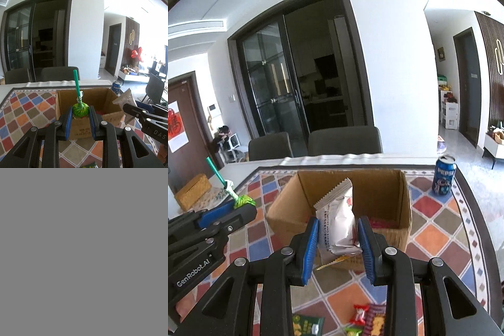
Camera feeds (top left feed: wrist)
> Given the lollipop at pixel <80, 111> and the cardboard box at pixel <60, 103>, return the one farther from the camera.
cardboard box
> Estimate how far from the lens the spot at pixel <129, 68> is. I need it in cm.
220.2
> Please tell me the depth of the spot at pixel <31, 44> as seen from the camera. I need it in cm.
112.9
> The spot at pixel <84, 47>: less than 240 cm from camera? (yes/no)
Yes.
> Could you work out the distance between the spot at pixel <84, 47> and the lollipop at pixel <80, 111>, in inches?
53.6
